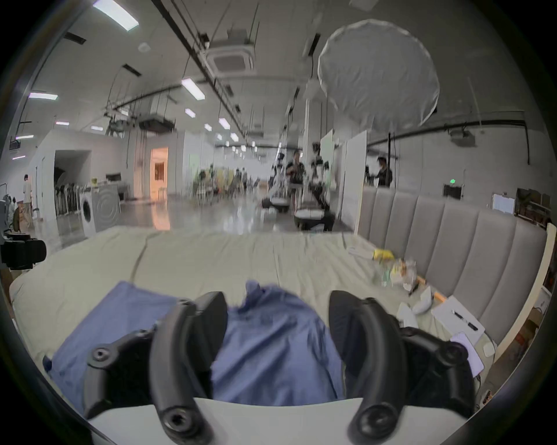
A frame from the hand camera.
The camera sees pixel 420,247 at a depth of 53.3 centimeters.
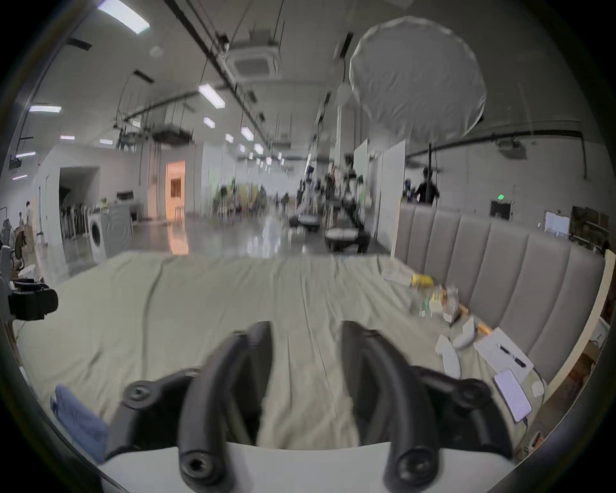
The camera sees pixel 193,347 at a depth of 34.6 centimeters.
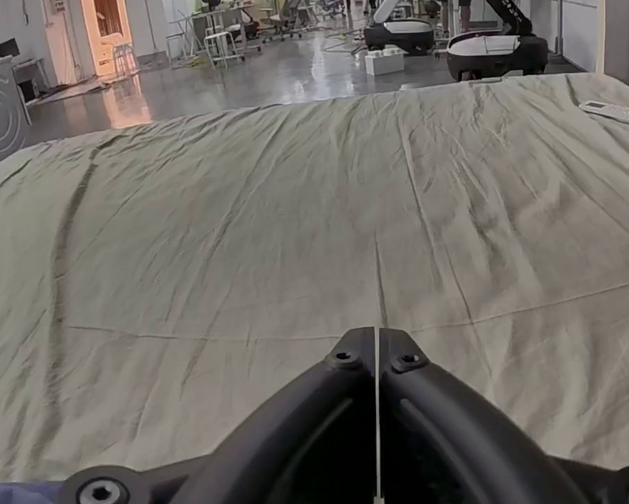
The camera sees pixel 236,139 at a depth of 81.0 centimeters.
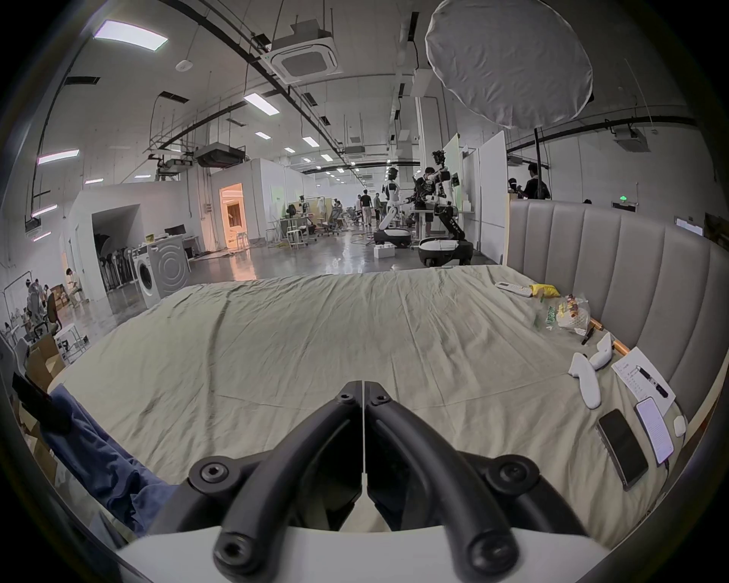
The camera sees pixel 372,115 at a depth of 581.7 centimeters.
